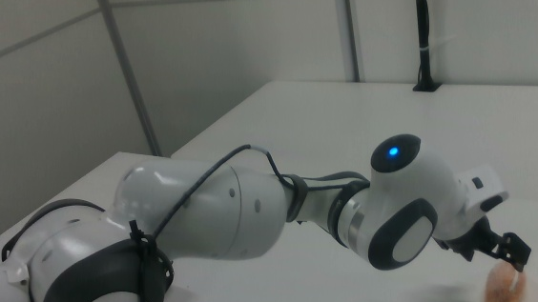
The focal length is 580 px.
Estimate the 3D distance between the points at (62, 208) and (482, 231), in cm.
58.0
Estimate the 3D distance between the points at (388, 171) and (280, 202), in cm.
16.9
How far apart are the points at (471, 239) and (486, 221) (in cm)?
4.1
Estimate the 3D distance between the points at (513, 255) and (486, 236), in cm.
5.4
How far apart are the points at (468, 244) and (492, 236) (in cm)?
4.9
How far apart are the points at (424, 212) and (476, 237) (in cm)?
15.2
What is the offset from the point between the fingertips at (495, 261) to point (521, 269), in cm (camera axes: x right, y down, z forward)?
2.8, 0.8, -4.2
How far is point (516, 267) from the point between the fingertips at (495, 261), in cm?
5.5
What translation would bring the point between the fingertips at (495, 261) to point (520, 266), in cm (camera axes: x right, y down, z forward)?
2.3, 0.3, -5.1
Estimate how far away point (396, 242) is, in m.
0.75
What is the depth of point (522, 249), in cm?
89.7
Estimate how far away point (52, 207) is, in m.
0.63
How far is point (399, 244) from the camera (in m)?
0.75
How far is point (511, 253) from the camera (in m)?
0.88
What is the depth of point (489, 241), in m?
0.88
